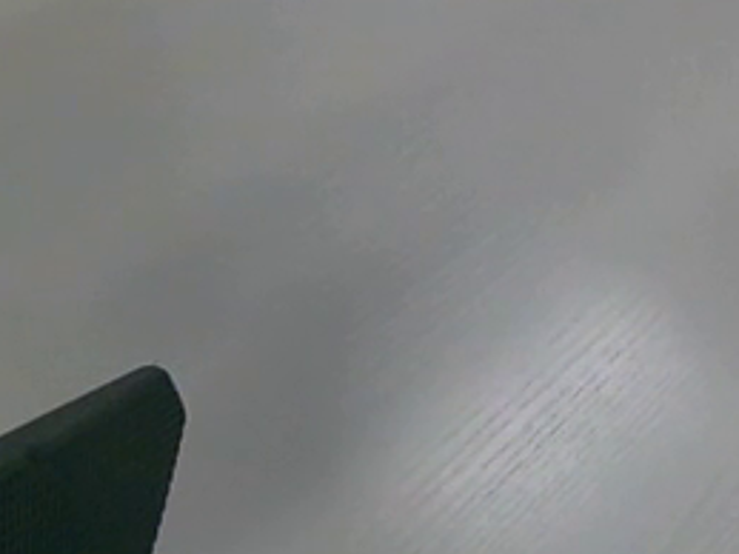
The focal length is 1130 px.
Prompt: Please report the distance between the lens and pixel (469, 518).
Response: approximately 34.5 centimeters

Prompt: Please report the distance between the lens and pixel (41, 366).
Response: approximately 29.7 centimeters

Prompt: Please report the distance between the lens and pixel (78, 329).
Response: approximately 30.1 centimeters

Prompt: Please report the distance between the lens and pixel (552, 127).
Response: approximately 36.0 centimeters

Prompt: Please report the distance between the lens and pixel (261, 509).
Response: approximately 31.9 centimeters

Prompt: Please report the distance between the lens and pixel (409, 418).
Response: approximately 33.8 centimeters

